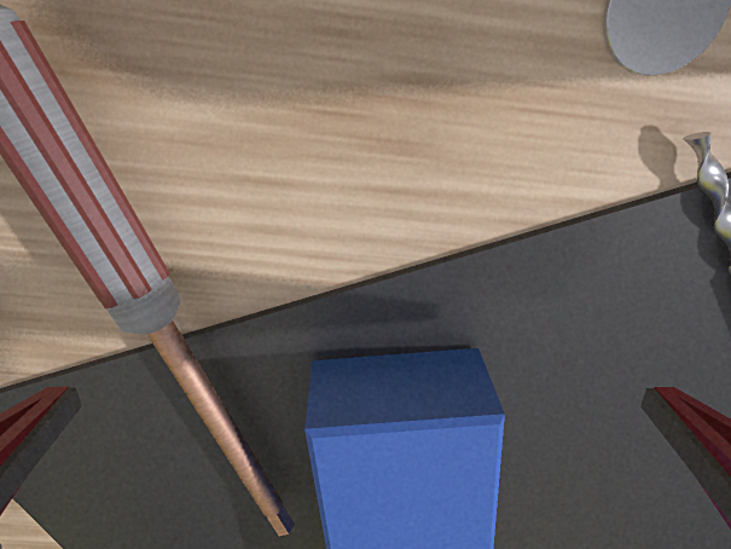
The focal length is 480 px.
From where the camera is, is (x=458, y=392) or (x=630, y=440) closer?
(x=458, y=392)

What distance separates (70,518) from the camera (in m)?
0.15

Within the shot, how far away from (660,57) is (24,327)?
0.525 feet

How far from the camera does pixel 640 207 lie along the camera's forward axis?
4.35 inches

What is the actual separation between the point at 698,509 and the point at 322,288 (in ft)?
0.49

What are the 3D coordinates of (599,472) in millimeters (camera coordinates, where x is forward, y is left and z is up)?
(151, -74, -62)

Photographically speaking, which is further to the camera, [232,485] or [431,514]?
[232,485]

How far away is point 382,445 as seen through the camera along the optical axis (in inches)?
4.16

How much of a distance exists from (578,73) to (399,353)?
77 millimetres

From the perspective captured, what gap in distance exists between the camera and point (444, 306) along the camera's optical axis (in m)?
0.12

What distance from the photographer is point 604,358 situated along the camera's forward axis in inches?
5.14

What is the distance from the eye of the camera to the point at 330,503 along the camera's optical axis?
0.11 meters

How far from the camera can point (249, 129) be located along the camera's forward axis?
0.337 ft

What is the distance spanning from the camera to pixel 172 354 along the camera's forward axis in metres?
0.11

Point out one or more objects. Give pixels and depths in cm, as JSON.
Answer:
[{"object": "screwdriver", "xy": [94, 218], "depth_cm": 9.3}, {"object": "block", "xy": [406, 458], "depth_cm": 10.8}, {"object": "coin", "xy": [662, 25], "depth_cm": 9.4}]

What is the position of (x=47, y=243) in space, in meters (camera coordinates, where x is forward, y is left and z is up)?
(0.113, 0.075, 0.007)
